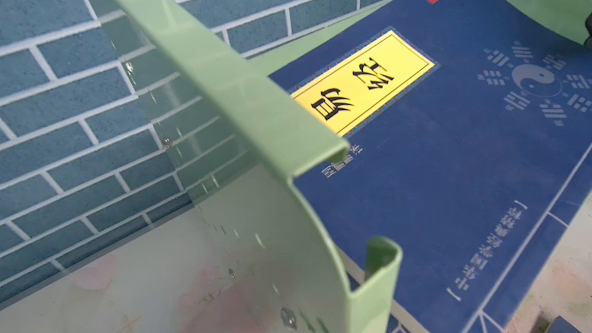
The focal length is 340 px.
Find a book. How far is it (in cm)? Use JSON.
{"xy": [483, 115], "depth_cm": 14.4}
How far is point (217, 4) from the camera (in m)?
0.406
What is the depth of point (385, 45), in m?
0.169
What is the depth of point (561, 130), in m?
0.138
